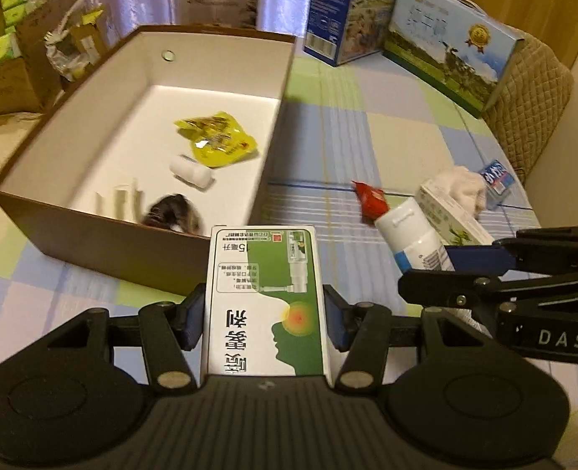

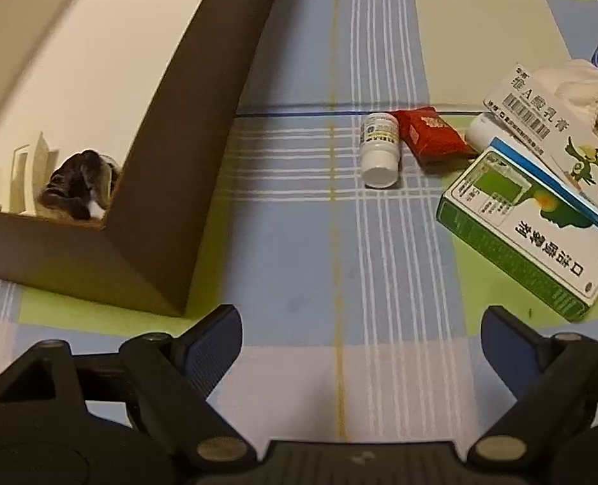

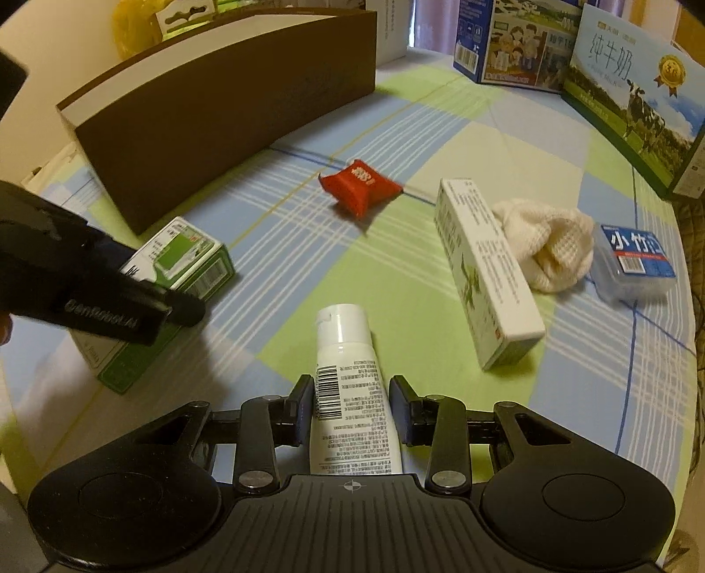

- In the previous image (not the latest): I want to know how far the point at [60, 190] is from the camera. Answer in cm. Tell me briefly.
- Close to 28.4 cm.
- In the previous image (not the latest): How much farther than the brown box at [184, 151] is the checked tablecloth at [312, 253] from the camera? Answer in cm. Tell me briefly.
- Just about 4.3 cm.
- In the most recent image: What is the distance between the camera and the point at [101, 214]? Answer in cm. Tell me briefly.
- I'd say 25.8 cm.
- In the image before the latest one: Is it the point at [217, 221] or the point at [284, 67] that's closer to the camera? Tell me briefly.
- The point at [217, 221] is in front.
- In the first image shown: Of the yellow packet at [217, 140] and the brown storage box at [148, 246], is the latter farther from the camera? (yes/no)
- no
